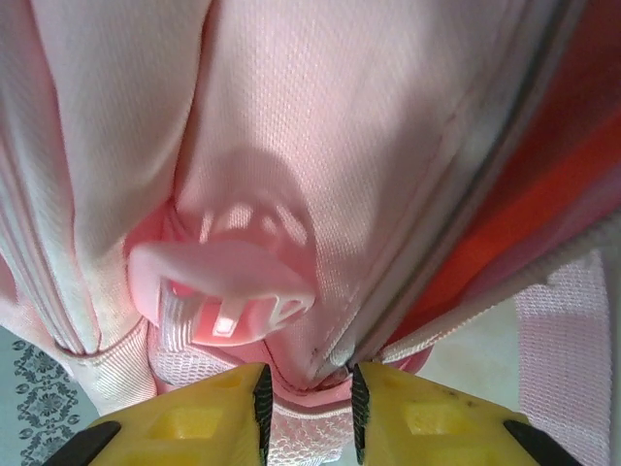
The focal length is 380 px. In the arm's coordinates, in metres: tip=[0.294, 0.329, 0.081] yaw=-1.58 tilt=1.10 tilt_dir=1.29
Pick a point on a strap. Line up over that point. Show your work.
Strap: at (564, 315)
Going straight down, the gripper lands at: (331, 375)
Error right in the picture ~ 0.020 m
Error up in the picture ~ 0.010 m
Picture right, in the arm's axes = (cos(yaw), sin(yaw)) = (cos(-1.58), sin(-1.58)) = (-0.009, -1.000)
Picture up, in the arm's axes = (-sin(yaw), cos(yaw)) = (1.000, -0.009)
Move = error right * picture right + error up * picture up = 0.020 * (-0.009, -1.000) + 0.010 * (1.000, -0.009) = (0.010, -0.020) m
New position = tip + move = (0.294, 0.329) + (0.010, -0.020) = (0.304, 0.309) m
Length of the move = sqrt(0.010**2 + (-0.020)**2) = 0.022 m
Lined up before the move (within 0.02 m)? 0.022 >= 0.02, so no
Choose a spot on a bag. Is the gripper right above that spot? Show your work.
Bag: at (301, 186)
Going straight down, the gripper lands at: (331, 375)
Error right in the picture ~ 0.000 m
Error up in the picture ~ 0.047 m
Picture right, in the arm's axes = (cos(yaw), sin(yaw)) = (cos(-1.58), sin(-1.58)) = (-0.009, -1.000)
Picture up, in the arm's axes = (-sin(yaw), cos(yaw)) = (1.000, -0.009)
Move = error right * picture right + error up * picture up = 0.000 * (-0.009, -1.000) + 0.047 * (1.000, -0.009) = (0.047, 0.000) m
New position = tip + move = (0.294, 0.329) + (0.047, 0.000) = (0.341, 0.329) m
Length of the move = sqrt(0.047**2 + 0.000**2) = 0.047 m
Lined up (within 0.02 m)? 0.047 >= 0.02, so no
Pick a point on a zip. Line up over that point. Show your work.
Zip: at (544, 267)
Going straight down, the gripper lands at: (331, 375)
Error right in the picture ~ 0.033 m
Error up in the picture ~ 0.032 m
Picture right, in the arm's axes = (cos(yaw), sin(yaw)) = (cos(-1.58), sin(-1.58)) = (-0.009, -1.000)
Picture up, in the arm's axes = (-sin(yaw), cos(yaw)) = (1.000, -0.009)
Move = error right * picture right + error up * picture up = 0.033 * (-0.009, -1.000) + 0.032 * (1.000, -0.009) = (0.032, -0.033) m
New position = tip + move = (0.294, 0.329) + (0.032, -0.033) = (0.326, 0.296) m
Length of the move = sqrt(0.032**2 + (-0.033)**2) = 0.046 m
Lined up before the move (within 0.02 m)? 0.046 >= 0.02, so no
